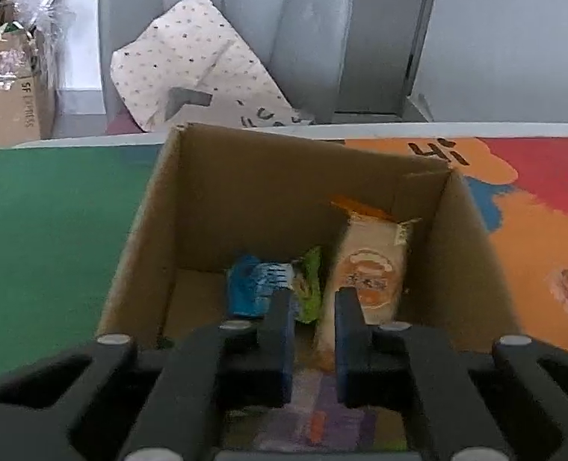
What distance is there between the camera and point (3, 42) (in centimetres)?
139.7

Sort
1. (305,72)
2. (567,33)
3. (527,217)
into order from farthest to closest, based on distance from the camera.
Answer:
1. (567,33)
2. (305,72)
3. (527,217)

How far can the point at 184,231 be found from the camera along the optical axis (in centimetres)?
32.2

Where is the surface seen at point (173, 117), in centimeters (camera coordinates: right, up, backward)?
(-18.2, 18.1, -88.3)

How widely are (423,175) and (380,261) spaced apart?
53mm

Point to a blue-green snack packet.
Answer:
[271, 282]

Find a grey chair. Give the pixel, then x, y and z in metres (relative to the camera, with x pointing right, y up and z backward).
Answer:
(226, 5), at (-0.113, 0.425, -0.998)

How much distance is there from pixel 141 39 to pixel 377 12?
130.3 cm

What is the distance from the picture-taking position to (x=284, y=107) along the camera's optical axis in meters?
1.032

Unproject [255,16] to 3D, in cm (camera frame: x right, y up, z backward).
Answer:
(-5.8, 40.6, -100.9)

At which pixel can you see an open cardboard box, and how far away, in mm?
(301,192), 305 mm

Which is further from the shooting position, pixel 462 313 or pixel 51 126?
pixel 51 126

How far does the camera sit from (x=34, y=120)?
5.168 ft

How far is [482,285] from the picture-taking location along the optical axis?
0.239 meters

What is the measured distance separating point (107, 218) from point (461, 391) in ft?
1.117

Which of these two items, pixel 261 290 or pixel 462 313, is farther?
pixel 261 290

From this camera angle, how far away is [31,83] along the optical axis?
1.500 m

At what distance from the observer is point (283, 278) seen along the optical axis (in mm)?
304

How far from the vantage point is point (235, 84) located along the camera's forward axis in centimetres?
99.6

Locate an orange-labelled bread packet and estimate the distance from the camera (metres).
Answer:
(372, 274), 0.287 metres

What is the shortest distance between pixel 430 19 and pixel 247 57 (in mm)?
1283
